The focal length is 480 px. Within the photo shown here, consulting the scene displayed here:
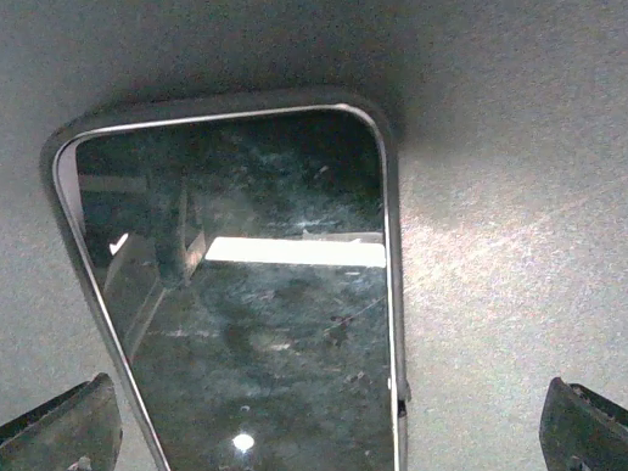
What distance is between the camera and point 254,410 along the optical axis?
135 millimetres

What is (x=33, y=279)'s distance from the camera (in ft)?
0.419

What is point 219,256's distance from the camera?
0.364 feet

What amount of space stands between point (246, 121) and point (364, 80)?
0.027 m

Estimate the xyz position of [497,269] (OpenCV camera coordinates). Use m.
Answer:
(0.049, 0.009, 0.127)

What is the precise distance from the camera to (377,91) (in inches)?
4.12

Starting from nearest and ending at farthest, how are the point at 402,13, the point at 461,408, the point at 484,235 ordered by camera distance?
the point at 402,13, the point at 484,235, the point at 461,408

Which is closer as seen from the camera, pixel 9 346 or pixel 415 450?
pixel 9 346

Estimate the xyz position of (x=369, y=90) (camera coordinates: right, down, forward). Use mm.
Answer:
(12, -32, 105)

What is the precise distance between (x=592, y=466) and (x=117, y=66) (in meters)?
0.117

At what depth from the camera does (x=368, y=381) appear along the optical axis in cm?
13.0

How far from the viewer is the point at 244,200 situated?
0.105 metres

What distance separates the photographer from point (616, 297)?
0.133 meters

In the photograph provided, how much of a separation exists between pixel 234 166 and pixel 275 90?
18 millimetres

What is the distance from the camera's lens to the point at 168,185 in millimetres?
103

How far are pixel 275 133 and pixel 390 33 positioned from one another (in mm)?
32

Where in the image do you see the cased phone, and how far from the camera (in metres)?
(241, 310), 0.118 metres

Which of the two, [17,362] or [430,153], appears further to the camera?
[17,362]
